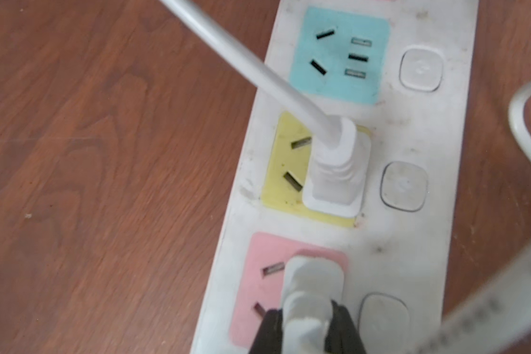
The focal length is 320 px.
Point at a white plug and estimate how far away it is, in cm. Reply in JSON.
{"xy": [302, 316], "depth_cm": 7.8}
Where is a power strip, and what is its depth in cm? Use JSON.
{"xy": [404, 33], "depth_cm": 12.0}
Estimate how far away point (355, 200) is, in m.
0.105
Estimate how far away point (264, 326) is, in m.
0.080
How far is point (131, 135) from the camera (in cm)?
15.0
